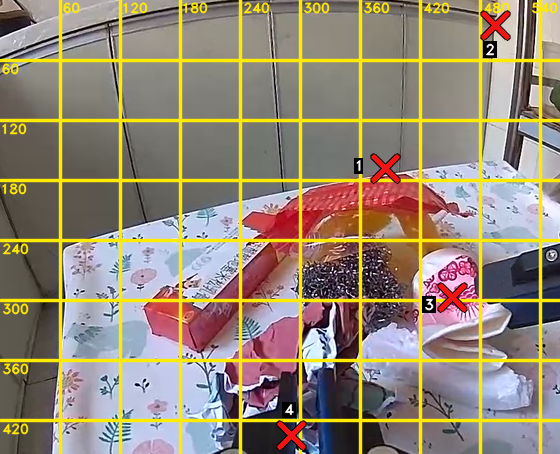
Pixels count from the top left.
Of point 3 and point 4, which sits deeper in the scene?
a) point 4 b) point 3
b) point 3
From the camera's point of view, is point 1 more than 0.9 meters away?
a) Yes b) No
a) Yes
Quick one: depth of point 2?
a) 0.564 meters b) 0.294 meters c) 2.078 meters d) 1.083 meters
d) 1.083 meters
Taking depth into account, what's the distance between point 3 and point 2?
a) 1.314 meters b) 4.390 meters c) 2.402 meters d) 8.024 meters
a) 1.314 meters
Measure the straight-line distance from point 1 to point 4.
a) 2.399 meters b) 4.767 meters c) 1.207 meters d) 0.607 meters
c) 1.207 meters
